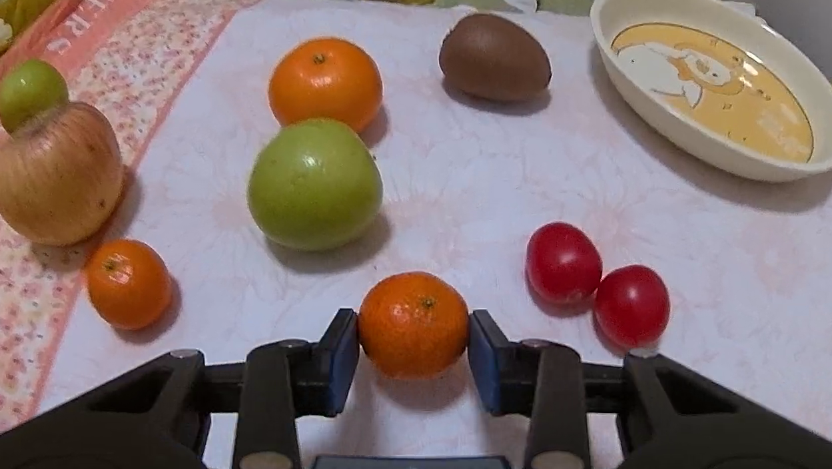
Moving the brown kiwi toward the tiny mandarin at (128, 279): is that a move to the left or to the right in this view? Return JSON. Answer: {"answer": "left"}
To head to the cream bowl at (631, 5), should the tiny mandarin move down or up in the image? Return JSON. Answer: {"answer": "up"}
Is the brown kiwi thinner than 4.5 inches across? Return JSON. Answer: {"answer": true}
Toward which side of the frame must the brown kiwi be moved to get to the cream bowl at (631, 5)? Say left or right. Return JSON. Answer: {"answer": "right"}
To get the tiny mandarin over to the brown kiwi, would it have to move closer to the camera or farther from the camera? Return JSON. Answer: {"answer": "farther"}
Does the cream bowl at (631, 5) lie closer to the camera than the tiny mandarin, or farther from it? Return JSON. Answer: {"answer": "farther"}
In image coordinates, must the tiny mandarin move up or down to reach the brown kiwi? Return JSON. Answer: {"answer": "up"}
